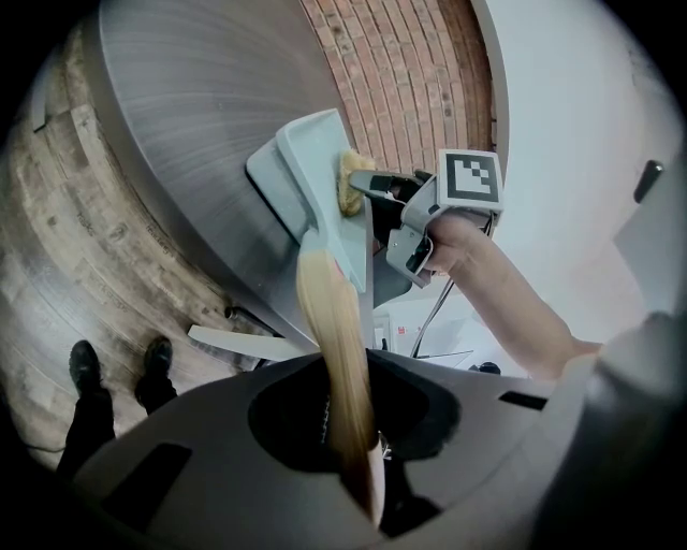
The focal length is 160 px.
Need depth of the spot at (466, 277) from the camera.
Somewhere near 14.8 cm.
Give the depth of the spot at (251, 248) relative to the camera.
Roughly 7.8 cm from the viewpoint.
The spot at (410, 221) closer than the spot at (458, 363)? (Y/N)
Y
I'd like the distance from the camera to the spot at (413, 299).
It's 113.3 cm away.
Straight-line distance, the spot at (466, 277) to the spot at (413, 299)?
~107.4 cm
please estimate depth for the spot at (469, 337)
153.9 cm or so.
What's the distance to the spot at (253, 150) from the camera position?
8.0 cm.
